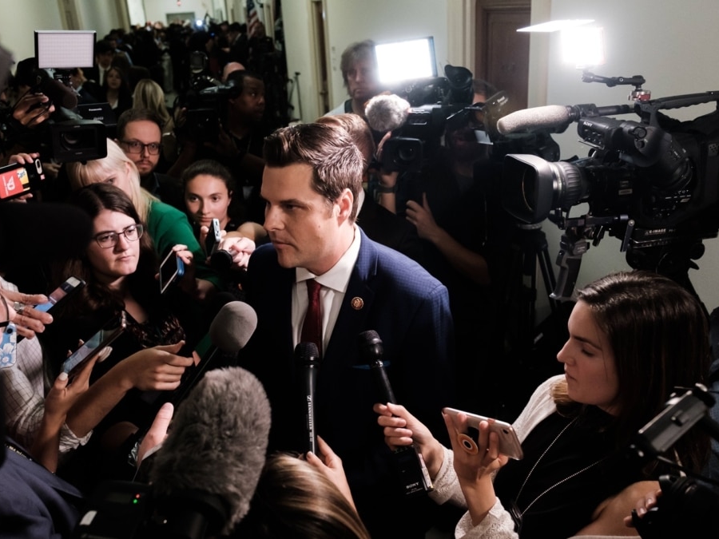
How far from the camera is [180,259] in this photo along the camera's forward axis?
1.93 m

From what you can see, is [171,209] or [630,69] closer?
[171,209]

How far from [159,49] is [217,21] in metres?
8.86

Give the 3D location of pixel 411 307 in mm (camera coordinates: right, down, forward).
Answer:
(137, 101, 1609)

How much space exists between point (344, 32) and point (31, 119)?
5.40m

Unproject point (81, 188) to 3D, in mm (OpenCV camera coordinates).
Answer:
(-1022, -299, 2198)

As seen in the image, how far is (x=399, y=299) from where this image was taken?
1.61m

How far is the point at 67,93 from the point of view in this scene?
6.38 ft

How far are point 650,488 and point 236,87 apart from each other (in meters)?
3.08

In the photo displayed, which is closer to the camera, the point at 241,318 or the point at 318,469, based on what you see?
the point at 318,469

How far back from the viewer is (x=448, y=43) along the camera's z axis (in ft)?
14.6

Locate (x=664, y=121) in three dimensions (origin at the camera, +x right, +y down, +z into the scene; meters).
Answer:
(0.94, -0.46, 1.90)

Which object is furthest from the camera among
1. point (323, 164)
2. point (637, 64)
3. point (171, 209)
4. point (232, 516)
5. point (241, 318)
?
point (637, 64)

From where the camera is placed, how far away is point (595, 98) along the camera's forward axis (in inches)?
125

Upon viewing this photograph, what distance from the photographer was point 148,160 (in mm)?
2893

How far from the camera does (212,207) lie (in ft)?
8.76

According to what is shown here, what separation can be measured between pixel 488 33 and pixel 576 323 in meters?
3.49

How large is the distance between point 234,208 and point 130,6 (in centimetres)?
1800

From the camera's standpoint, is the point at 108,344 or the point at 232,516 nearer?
the point at 232,516

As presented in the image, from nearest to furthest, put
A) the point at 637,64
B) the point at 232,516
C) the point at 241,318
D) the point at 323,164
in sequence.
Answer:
the point at 232,516, the point at 241,318, the point at 323,164, the point at 637,64

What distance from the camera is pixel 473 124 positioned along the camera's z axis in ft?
8.30

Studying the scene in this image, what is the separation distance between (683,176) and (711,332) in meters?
0.45

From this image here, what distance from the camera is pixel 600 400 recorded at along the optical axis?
4.26 feet
